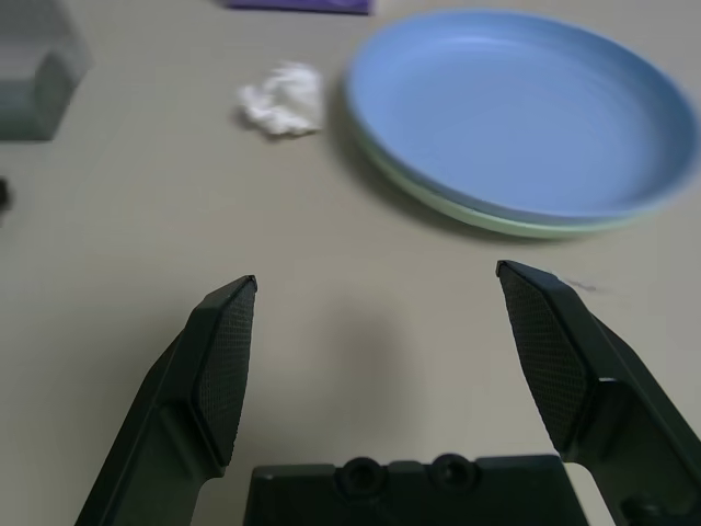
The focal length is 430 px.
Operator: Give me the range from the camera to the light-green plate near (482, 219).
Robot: 21.4 cm
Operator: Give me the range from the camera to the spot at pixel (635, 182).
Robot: 25.3 cm
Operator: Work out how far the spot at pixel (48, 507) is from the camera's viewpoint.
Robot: 15.1 cm
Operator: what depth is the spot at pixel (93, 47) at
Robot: 29.0 cm
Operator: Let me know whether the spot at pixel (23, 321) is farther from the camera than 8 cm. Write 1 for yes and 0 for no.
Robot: 1
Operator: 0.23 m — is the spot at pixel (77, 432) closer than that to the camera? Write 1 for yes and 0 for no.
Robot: 1
